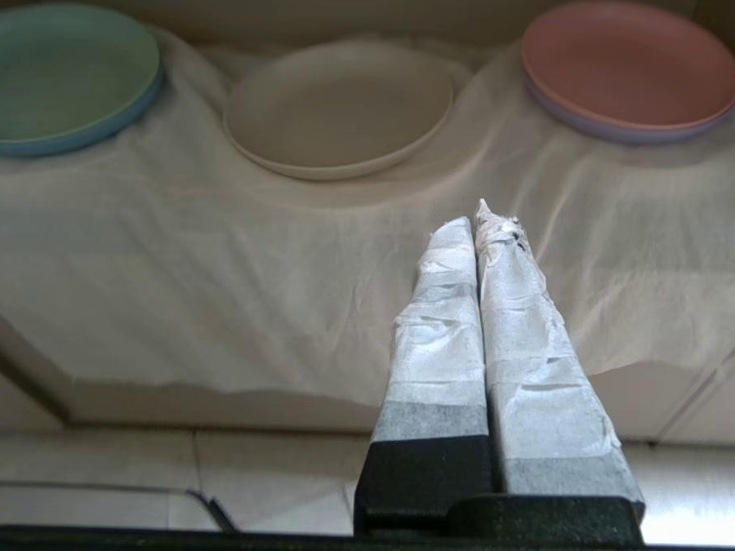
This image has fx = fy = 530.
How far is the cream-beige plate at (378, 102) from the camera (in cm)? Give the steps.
True size: about 21.8 cm
Opposite edges: (227, 134), (464, 84)
Apparent size = sqrt((464 - 227)^2 + (134 - 84)^2) = 242 px
Distance from the camera = focal length * true size / apparent size = 530 * 21.8 / 242 = 47.7 cm
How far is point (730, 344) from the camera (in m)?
0.535
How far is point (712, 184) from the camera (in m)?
0.434
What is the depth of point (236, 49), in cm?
59.6
